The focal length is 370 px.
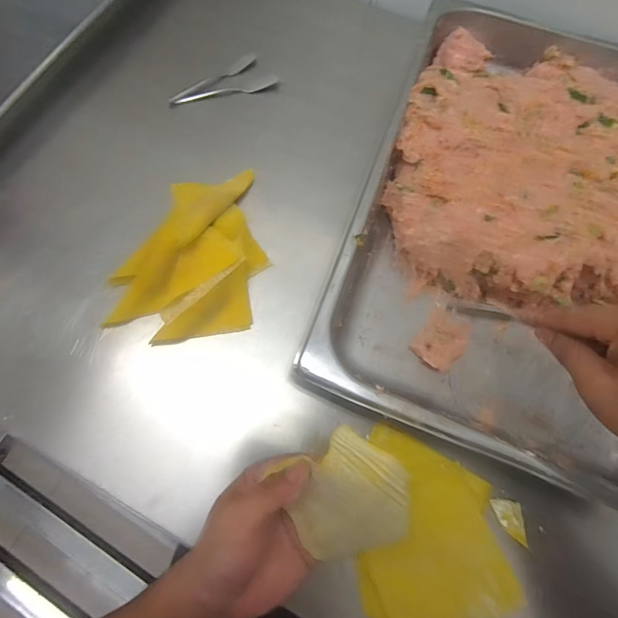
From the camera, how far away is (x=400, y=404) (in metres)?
0.287

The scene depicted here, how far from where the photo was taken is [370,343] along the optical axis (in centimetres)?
36.2

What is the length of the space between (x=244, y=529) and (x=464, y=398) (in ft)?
0.722

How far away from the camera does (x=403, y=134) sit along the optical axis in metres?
0.382

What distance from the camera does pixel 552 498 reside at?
15.19 inches

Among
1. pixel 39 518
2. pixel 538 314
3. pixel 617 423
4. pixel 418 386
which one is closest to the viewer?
pixel 617 423

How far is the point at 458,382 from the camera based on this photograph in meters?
0.357

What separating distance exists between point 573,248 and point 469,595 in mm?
295

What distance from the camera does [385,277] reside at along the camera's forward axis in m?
0.387

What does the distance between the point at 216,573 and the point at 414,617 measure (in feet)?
0.518

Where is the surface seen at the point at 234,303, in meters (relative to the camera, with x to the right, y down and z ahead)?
(-0.074, -0.007, 0.360)

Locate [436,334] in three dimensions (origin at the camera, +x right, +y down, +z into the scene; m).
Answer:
(0.120, 0.021, 0.364)

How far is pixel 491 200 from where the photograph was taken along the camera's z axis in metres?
0.355

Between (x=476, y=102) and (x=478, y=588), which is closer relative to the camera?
(x=478, y=588)

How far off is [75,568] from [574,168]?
4.736ft

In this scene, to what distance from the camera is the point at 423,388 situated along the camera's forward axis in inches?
13.80

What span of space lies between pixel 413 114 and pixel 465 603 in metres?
0.430

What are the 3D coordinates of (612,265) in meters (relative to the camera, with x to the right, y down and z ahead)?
(0.272, -0.042, 0.352)

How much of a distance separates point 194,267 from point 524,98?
407mm

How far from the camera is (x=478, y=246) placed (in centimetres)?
34.8

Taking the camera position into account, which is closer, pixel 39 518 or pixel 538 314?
pixel 538 314

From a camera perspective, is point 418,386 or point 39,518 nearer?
point 418,386

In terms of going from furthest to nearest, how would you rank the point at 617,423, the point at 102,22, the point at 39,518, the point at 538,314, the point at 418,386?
the point at 39,518
the point at 102,22
the point at 418,386
the point at 538,314
the point at 617,423
